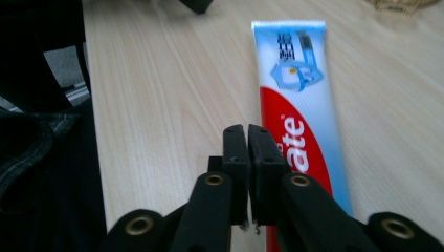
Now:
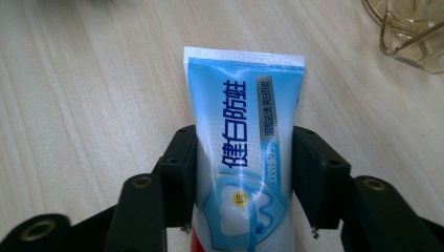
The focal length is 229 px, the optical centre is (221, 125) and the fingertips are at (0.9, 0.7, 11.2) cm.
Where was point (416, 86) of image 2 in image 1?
[409, 31]
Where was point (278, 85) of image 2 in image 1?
[310, 31]
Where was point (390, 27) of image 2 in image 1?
[382, 1]
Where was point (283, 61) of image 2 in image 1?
[311, 24]
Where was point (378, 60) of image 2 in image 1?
[378, 20]
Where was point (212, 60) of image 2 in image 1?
[269, 26]
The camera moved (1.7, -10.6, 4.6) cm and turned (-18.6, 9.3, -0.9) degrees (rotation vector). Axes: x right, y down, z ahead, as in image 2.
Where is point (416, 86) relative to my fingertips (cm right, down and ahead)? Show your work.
In image 1: (409, 31)
Lens distortion: small
Corrected for the turn = (409, 31) rotated by (18.6, -9.3, 0.9) degrees = (385, -50)
Parallax in y = -50 − 86 = -136 px
Pixels from centre = -50 − 125 = -175 px
Depth = (focal length × move down − pixels from centre × move ahead) / parallax = (229 × (-10.6) − (-175) × 4.6) / (-136) = (-2427.4 − (-805)) / (-136) = -1622.4 / (-136) = 11.9 cm
Right of the camera ≈ 10.3 cm
Down from the camera ≈ -2.1 cm
Offset = (right, down, depth) − fingertips = (10.3, -2.1, 11.9) − (0.9, 0.7, 11.2) = (9.4, -2.8, 0.7) cm
Would the fingertips close on that exact spot? no
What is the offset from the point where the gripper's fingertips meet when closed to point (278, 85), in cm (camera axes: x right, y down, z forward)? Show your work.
In image 1: (310, 31)
Lens distortion: small
Corrected for the turn = (310, 31) rotated by (18.6, -9.3, 0.9) degrees = (285, -63)
Parallax in y = -63 − 85 = -148 px
Pixels from centre = -63 − 125 = -188 px
Depth = (focal length × move down − pixels from centre × move ahead) / parallax = (229 × (-10.6) − (-188) × 4.6) / (-148) = (-2427.4 − (-864.8)) / (-148) = -1562.6 / (-148) = 10.6 cm
Right of the camera = (x − centre x) × depth / focal length = (278 − 221) × 10.6 / 229 = 2.6 cm
Down from the camera = (y − centre y) × depth / focal length = (85 − 125) × 10.6 / 229 = -1.9 cm
Offset = (right, down, depth) − fingertips = (2.6, -1.9, 10.6) − (0.9, 0.7, 11.2) = (1.7, -2.6, -0.6) cm
Would the fingertips close on that exact spot? no
